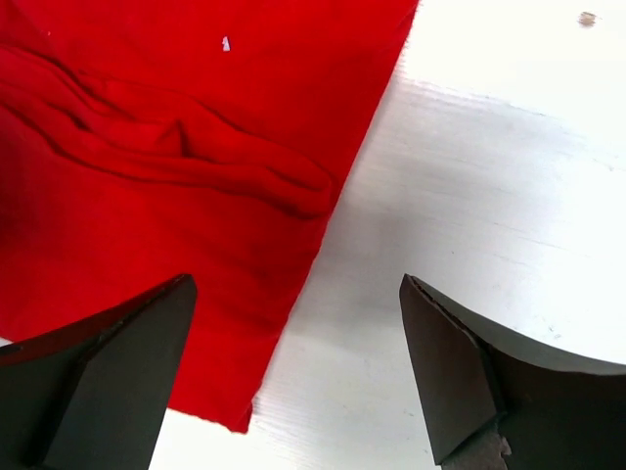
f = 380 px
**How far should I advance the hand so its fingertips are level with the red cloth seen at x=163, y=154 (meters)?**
0.072

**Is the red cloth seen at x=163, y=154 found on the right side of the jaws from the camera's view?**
No

